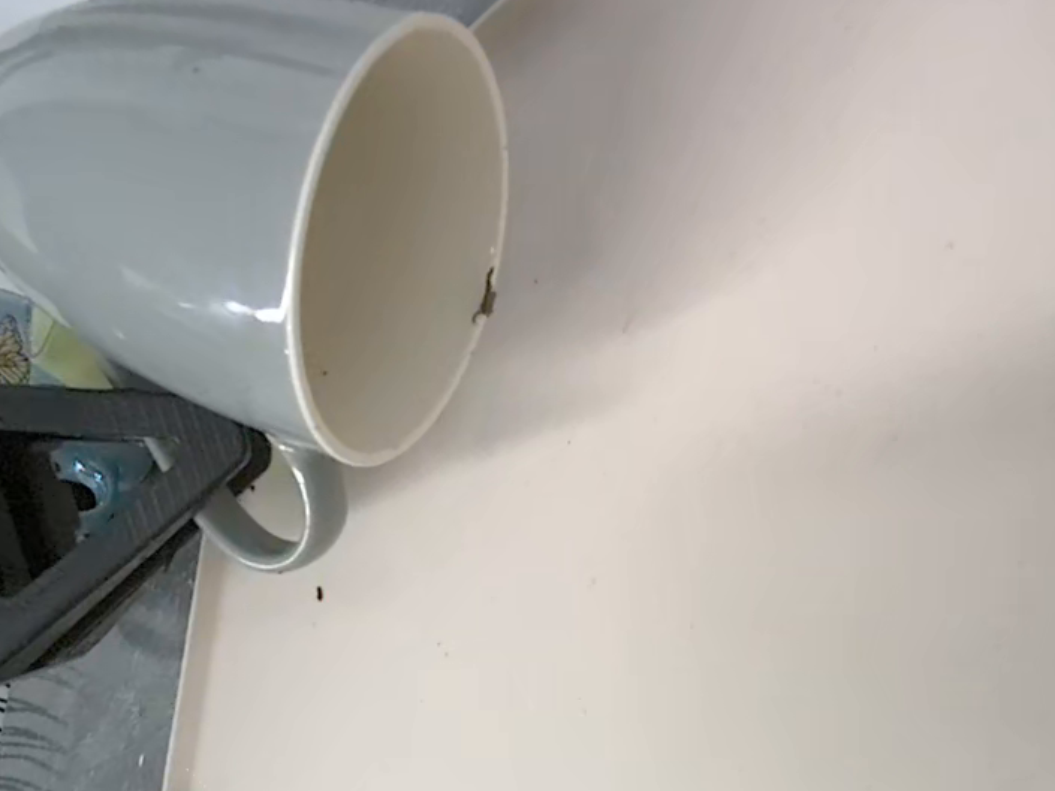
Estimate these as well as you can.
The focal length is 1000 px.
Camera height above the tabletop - 16.6cm
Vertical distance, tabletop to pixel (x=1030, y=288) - 0.0cm
